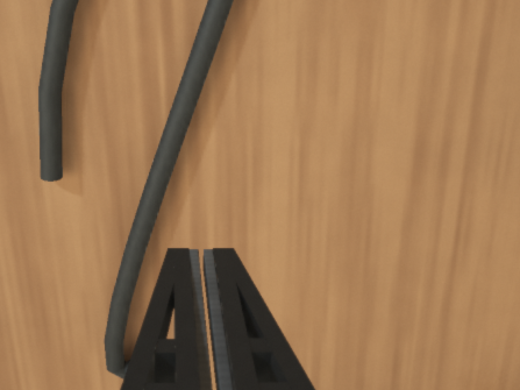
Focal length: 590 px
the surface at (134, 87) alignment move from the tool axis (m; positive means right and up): (-0.016, 0.013)
